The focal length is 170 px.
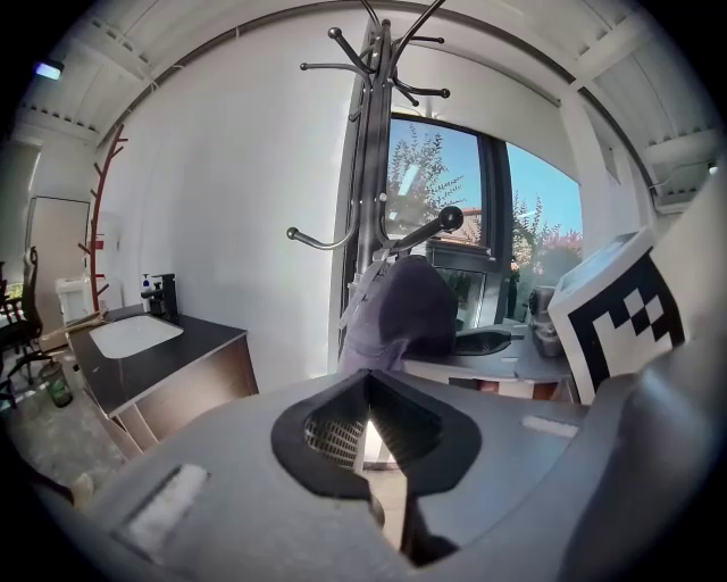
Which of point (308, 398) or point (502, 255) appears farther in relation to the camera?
point (502, 255)

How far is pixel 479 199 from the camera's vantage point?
0.704 m

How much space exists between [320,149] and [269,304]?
0.503 m

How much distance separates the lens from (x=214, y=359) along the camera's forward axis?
1.159 feet

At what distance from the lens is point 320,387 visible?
0.271 ft

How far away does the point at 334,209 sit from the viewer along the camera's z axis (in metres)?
0.458

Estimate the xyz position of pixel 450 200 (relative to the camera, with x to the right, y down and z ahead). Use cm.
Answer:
(40.6, -42.0, 71.2)

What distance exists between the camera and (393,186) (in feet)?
2.323

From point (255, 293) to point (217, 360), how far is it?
227mm

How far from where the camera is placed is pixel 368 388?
0.098 meters

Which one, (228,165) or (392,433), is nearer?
(392,433)

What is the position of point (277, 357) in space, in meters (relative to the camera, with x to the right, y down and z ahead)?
(-0.294, 0.232, 0.522)

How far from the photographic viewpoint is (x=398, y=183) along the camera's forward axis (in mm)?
706

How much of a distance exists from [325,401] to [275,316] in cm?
50.4

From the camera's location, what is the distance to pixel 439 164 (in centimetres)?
68.8

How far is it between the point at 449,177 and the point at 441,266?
44.4cm

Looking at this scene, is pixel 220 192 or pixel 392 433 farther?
pixel 220 192

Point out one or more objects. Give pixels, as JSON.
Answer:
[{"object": "cap", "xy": [400, 319]}]
